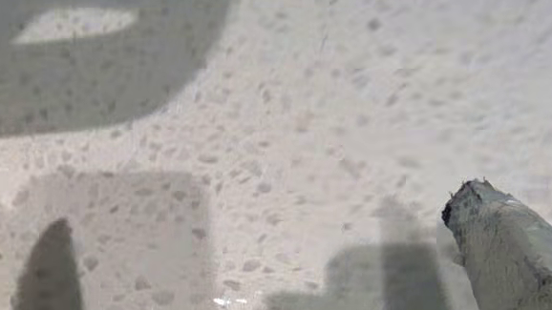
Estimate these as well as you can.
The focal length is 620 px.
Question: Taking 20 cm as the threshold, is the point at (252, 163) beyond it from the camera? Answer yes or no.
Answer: No

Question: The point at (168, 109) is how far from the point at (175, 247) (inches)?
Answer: 1.7 in

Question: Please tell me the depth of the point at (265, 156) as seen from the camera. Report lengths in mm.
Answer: 172 mm

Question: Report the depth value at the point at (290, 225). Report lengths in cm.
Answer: 16.1 cm

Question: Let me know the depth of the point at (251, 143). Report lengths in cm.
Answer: 17.4 cm

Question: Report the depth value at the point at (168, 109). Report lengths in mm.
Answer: 178 mm

